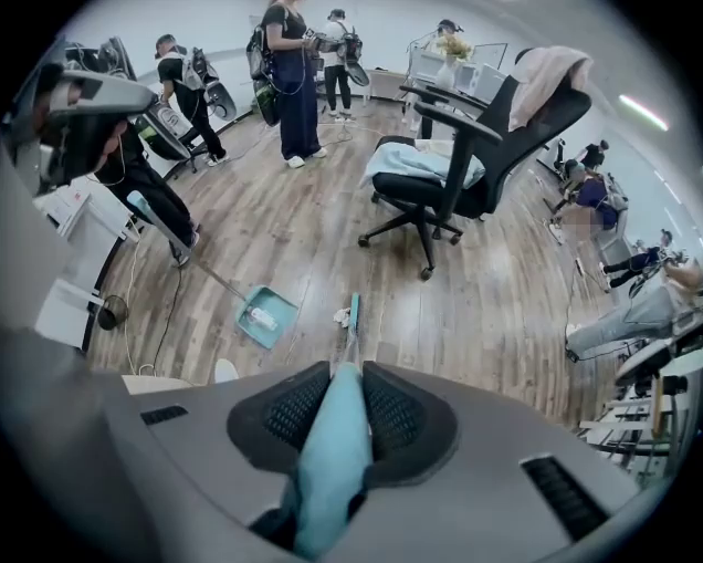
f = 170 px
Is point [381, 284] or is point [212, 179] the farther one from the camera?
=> Point [212, 179]
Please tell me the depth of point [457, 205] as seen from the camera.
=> Around 571 millimetres
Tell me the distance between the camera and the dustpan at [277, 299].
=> Around 806 millimetres
